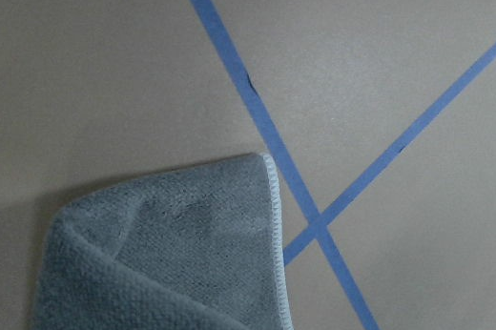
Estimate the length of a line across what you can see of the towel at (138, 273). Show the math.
Real size ≈ 12.7 cm
Endpoints: (40, 273), (283, 273)
Size in the image = 283 − 40 = 243 px
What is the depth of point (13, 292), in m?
0.190
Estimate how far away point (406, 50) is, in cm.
29.5
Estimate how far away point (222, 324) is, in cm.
18.2
